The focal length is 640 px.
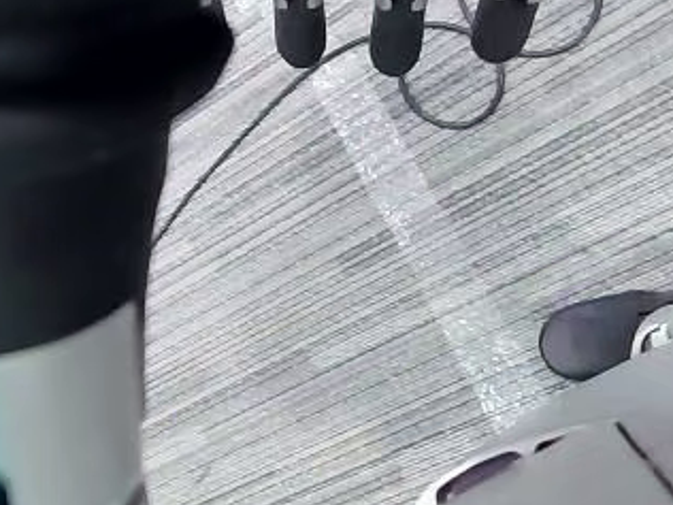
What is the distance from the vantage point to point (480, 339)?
57.9 centimetres

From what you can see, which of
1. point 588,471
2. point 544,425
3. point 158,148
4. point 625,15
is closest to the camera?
point 158,148

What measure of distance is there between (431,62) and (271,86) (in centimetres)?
15.9

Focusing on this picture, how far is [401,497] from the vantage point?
23.86 inches

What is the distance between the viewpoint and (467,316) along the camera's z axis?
1.907 ft

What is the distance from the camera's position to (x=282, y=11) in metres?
0.168

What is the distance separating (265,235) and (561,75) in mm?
306

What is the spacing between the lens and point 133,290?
0.065 metres

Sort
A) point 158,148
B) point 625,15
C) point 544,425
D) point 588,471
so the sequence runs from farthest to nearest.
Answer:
1. point 625,15
2. point 544,425
3. point 588,471
4. point 158,148

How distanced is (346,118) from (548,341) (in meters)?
0.263

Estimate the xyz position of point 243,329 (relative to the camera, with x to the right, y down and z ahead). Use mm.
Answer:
(-93, 75, 647)

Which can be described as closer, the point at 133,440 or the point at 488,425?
the point at 133,440

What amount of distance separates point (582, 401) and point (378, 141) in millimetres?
447

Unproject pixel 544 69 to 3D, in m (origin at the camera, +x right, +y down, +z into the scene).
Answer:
(0.177, -0.158, 0.555)

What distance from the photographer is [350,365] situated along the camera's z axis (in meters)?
0.615

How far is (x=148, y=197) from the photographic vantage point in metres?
0.062

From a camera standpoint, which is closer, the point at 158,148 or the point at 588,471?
the point at 158,148

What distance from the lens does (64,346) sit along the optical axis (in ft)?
0.200

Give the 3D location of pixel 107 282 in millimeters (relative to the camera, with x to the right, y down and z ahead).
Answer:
(-22, 3, 62)

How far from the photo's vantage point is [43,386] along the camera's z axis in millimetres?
61

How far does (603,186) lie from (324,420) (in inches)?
12.67

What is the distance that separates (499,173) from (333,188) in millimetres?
151
